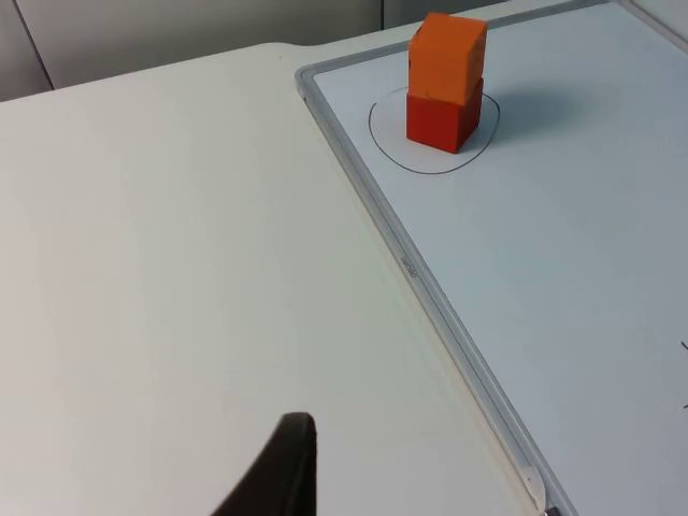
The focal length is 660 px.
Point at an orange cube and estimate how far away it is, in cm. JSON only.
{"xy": [446, 56], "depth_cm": 51.8}
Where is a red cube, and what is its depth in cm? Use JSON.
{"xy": [442, 119], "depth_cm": 56.3}
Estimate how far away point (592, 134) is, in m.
0.59
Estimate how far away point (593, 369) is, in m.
0.43
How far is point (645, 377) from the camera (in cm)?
42.8
